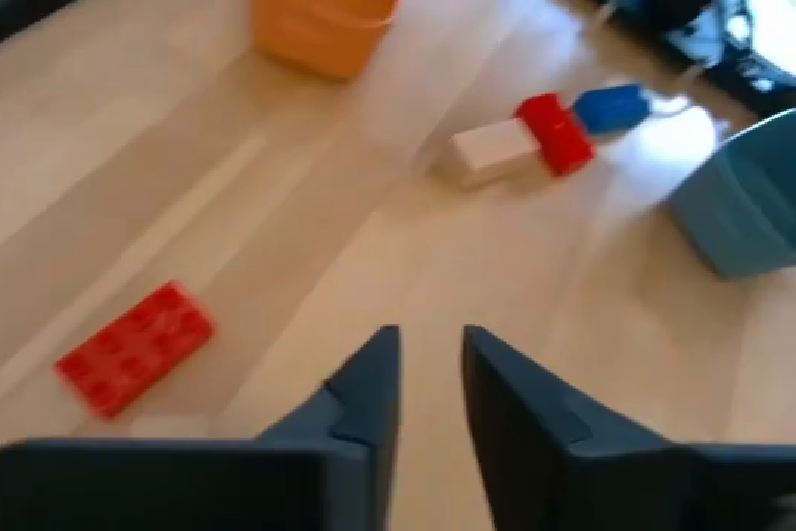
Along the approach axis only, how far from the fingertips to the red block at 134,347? 3.9 in
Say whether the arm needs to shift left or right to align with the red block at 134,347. left
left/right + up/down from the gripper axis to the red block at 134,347 left 5.0 in; down 2.1 in
